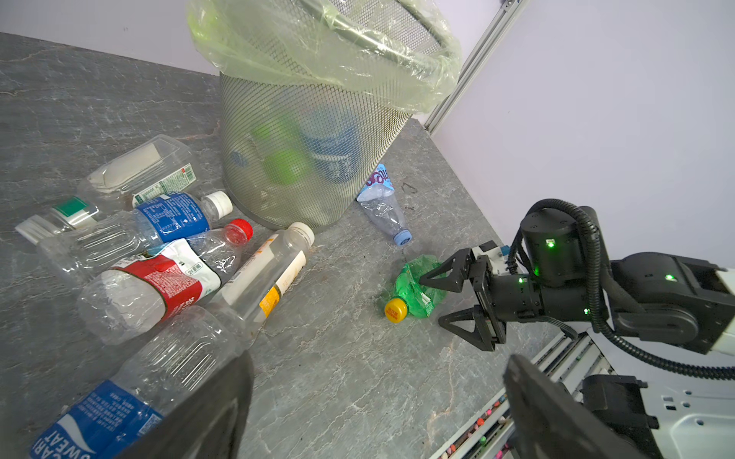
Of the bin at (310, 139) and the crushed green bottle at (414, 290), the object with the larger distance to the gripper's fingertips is the crushed green bottle.
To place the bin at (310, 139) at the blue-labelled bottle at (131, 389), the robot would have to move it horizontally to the left in the image.
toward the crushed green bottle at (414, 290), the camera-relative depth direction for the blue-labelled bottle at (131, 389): farther
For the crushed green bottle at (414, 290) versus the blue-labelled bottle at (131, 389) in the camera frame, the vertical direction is up.
